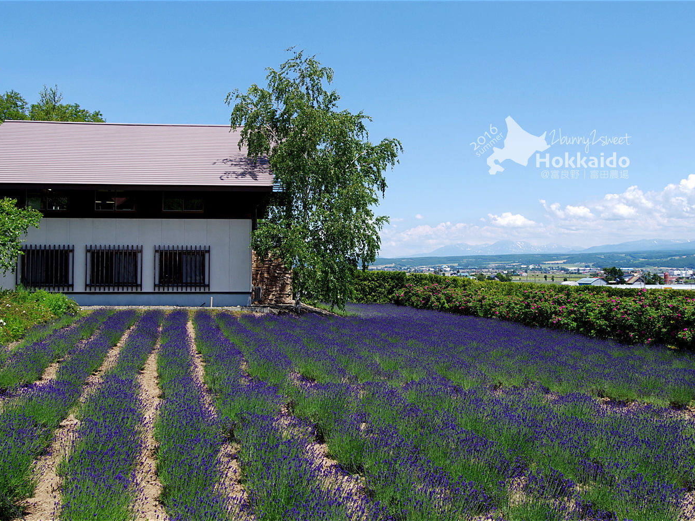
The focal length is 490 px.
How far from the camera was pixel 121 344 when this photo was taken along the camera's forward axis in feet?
29.9

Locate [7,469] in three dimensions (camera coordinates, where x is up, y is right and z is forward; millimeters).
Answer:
(-1344, -2190, 3244)

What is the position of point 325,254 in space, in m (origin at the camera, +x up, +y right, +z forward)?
(0.18, -0.65, 14.34)

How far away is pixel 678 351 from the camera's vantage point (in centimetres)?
869

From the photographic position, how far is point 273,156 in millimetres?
15081

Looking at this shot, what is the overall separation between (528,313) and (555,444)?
9.08 metres

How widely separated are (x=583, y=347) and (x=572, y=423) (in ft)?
16.6

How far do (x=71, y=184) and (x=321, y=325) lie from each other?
876 centimetres

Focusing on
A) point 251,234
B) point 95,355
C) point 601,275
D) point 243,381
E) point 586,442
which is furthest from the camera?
point 601,275

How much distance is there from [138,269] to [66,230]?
2.41 metres

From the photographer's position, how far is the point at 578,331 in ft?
36.1

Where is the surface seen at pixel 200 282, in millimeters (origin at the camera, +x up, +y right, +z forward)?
(-684, -4537, 15457)

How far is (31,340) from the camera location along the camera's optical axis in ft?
26.1

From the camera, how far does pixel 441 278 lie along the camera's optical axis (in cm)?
1920

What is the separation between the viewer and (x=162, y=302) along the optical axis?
15.3 metres

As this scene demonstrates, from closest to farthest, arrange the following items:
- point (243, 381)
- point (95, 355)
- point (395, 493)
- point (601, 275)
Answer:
point (395, 493), point (243, 381), point (95, 355), point (601, 275)

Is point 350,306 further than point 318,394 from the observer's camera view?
Yes

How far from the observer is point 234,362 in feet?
21.9

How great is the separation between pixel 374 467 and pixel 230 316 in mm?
9816

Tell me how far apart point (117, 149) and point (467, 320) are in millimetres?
12913

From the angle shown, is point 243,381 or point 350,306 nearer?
point 243,381

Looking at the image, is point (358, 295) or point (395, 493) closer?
point (395, 493)

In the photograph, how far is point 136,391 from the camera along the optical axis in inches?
210
